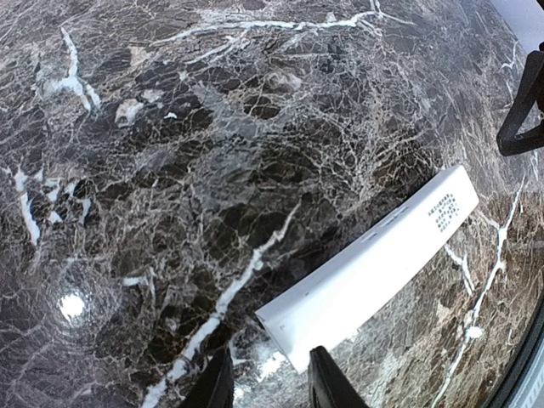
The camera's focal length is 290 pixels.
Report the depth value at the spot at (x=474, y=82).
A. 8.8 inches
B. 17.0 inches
A. 8.8 inches

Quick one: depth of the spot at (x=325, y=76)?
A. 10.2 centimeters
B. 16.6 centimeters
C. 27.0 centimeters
B. 16.6 centimeters

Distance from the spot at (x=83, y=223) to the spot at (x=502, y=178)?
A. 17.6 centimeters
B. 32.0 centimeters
B. 32.0 centimeters

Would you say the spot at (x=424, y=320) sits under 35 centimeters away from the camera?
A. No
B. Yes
B. Yes

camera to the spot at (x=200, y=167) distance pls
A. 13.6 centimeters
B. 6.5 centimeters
A. 13.6 centimeters

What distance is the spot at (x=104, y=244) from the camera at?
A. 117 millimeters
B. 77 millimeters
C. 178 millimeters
A. 117 millimeters

